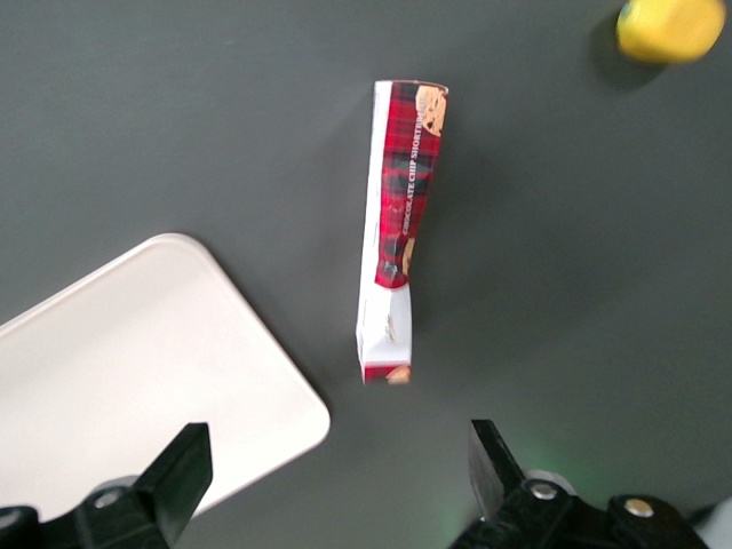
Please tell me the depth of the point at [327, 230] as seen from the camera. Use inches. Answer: The camera is 15.1 in from the point at [327, 230].
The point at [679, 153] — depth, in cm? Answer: I'd say 39.9 cm.
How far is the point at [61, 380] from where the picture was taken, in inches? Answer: Roughly 15.8 in.
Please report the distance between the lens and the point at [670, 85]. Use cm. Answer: Its depth is about 37.1 cm.
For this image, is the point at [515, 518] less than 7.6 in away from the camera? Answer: Yes
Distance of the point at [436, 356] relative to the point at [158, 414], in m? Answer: approx 0.276 m
